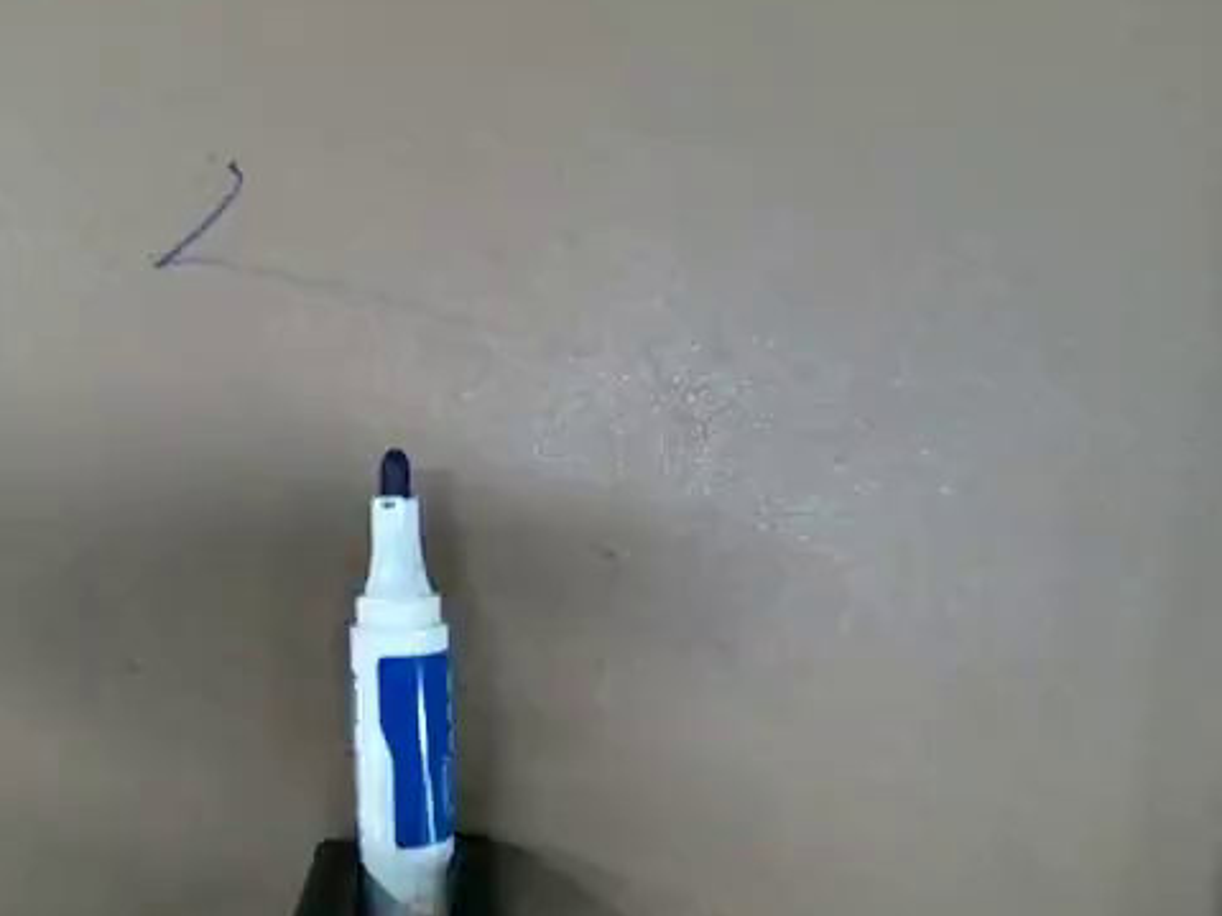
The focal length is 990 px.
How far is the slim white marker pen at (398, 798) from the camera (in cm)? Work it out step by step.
Physical size: about 1.3 cm
Opposite edges: (358, 800), (452, 797)
Size in the image = sqrt((452 - 358)^2 + (800 - 797)^2) = 94 px
Distance = focal length * physical size / size in the image = 990 * 1.3 / 94 = 13.7 cm
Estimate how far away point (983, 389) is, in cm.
15.0
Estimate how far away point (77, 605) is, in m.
0.158
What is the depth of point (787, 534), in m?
0.152
